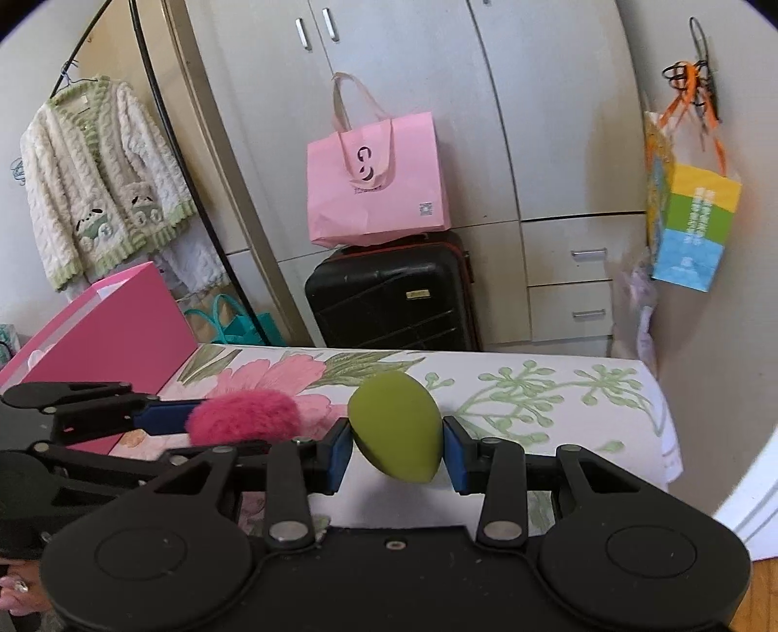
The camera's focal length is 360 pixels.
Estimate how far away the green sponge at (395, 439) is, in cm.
13.4
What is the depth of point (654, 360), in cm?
60.2
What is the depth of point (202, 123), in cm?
72.5
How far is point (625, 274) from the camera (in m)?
0.60
